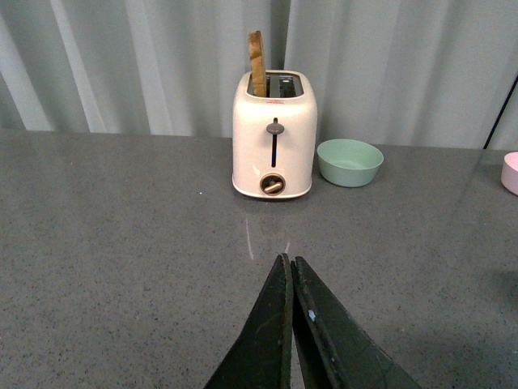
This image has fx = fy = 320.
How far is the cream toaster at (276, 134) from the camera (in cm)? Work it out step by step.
Actual size ≈ 12.3 cm
Edges: (232, 133), (315, 135)
Apparent size = √((315 - 232)² + (135 - 133)²) = 83 px
Distance from the camera = focal length × actual size / apparent size = 320 × 12.3 / 83 = 47.4 cm
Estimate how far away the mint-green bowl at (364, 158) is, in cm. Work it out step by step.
Actual size ≈ 11.3 cm
Edges: (319, 162), (382, 162)
Apparent size = 382 - 319 = 63 px
Distance from the camera = focal length × actual size / apparent size = 320 × 11.3 / 63 = 57.4 cm
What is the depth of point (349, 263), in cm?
42.4
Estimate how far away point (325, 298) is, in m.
0.077
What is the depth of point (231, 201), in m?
0.540
